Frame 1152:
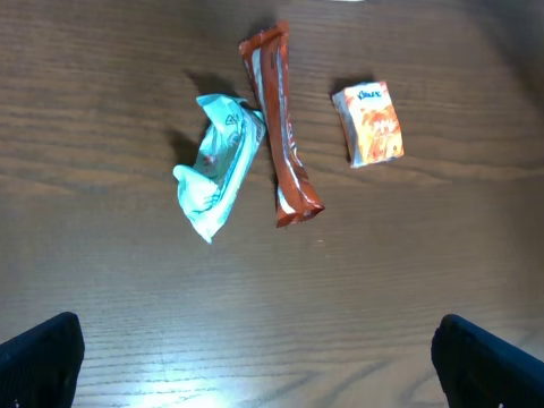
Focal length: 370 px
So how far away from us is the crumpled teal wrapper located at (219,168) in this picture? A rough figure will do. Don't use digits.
Twenty-nine centimetres.

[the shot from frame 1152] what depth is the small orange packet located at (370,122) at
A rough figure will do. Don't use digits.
Thirty-four centimetres.

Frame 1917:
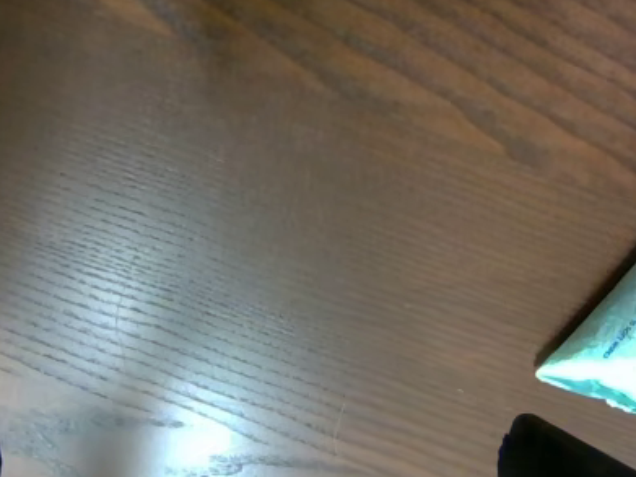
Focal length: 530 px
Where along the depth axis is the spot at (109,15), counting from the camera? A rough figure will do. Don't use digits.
Twenty-two centimetres.

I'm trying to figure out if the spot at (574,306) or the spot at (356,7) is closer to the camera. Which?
The spot at (356,7).

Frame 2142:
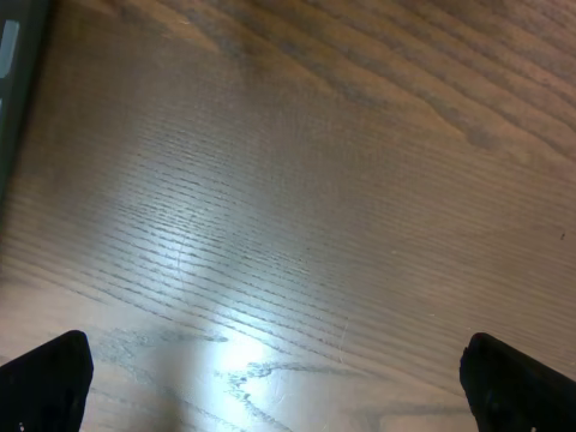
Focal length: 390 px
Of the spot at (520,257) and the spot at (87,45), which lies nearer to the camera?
The spot at (87,45).

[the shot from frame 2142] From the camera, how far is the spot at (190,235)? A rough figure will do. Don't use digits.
Twenty-six centimetres.

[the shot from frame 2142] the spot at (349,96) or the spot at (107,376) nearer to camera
The spot at (349,96).

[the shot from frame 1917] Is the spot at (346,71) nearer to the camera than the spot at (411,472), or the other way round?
The spot at (346,71).

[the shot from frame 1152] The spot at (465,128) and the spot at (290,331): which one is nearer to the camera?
The spot at (290,331).

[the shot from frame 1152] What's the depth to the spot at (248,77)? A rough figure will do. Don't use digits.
Thirty-four centimetres.

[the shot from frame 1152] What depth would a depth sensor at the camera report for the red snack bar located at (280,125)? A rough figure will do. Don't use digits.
Thirty-two centimetres.

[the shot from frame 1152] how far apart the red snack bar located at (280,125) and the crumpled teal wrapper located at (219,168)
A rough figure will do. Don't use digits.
Seven centimetres.

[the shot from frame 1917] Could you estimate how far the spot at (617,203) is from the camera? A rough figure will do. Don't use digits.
Twenty-eight centimetres.

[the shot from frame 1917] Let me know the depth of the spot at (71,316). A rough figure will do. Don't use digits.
Twenty-five centimetres.

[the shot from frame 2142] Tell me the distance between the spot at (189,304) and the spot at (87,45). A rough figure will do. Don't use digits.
Eighteen centimetres.

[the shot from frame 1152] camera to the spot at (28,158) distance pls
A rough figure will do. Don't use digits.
Twenty-eight centimetres.

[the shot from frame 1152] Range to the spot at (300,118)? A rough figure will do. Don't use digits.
Thirty-six centimetres.

